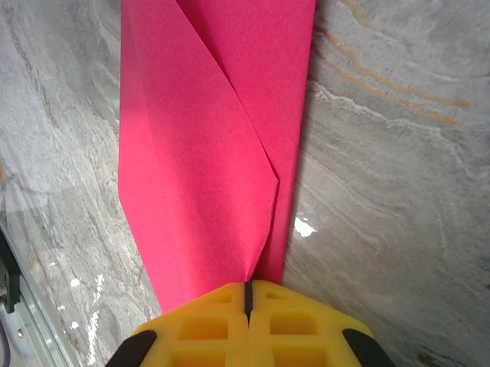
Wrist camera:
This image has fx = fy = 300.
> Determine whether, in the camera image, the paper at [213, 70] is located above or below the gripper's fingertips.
Above
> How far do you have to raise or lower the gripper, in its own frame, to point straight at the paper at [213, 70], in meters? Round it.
0.06 m up
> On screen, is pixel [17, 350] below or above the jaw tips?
Below
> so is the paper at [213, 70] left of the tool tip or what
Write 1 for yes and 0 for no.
1
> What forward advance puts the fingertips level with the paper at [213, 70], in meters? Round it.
Approximately 0.03 m
